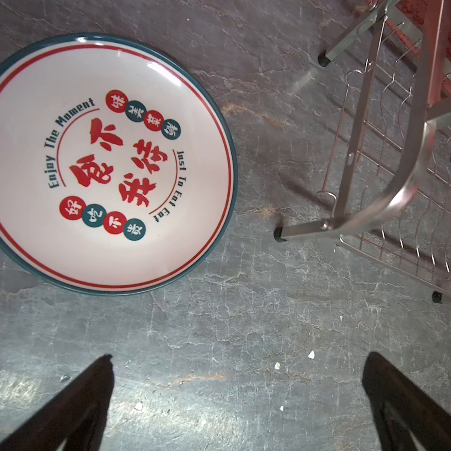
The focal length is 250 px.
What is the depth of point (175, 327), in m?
0.24
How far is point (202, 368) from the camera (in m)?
0.25
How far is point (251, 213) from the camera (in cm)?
27.9
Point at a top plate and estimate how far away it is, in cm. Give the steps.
Position in the image: (100, 158)
Opposite edges: (41, 276), (157, 52)
Size in pixels = sqrt((157 - 41)**2 + (276 - 52)**2) = 252 px
Actual size ~ 19.2 cm
Distance from the camera = focal length * actual size / size in pixels = 250 * 19.2 / 252 = 19.0 cm
